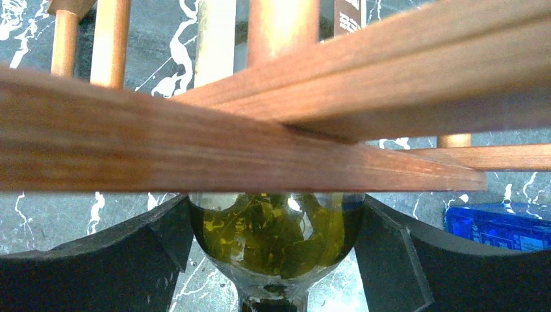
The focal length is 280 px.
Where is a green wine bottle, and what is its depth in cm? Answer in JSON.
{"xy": [275, 250], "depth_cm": 9.1}
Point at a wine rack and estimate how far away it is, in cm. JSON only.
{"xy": [195, 149], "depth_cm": 3.7}
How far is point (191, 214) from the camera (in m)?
0.109
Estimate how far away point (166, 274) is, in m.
0.108
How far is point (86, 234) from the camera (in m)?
0.200
